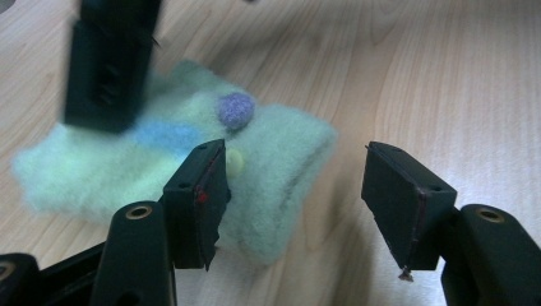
The nearer to the camera, of the spot at <52, 24> and the spot at <222, 134>, is the spot at <222, 134>.
Taking depth into account, the spot at <52, 24> and the spot at <222, 134> are 9.5 in apart.
In this image, the depth of the spot at <389, 129> is roughly 5.4 in.
The spot at <230, 110> has a depth from the camera of 5.0 in.
